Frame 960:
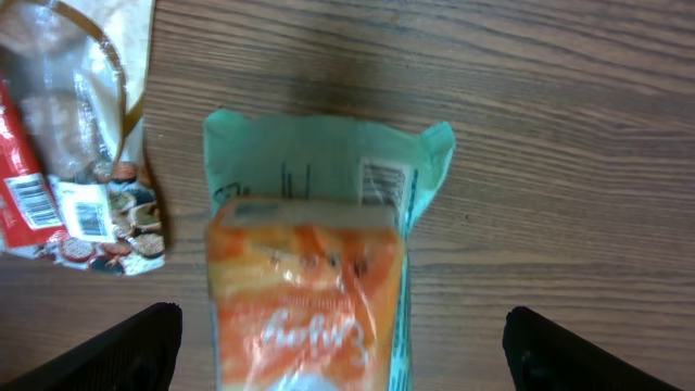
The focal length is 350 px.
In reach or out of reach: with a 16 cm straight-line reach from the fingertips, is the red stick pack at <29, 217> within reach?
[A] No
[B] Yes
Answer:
A
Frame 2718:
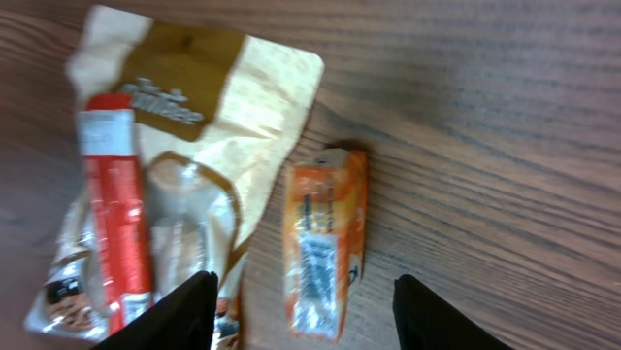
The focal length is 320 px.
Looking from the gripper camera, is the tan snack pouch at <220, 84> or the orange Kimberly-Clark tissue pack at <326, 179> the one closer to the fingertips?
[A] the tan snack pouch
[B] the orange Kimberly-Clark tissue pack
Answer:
B
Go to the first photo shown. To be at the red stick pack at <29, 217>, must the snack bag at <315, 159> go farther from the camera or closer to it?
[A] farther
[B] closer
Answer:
A
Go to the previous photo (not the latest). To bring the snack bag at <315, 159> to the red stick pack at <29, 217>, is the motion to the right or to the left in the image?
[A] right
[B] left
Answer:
B
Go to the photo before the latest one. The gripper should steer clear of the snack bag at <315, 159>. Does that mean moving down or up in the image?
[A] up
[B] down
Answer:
B
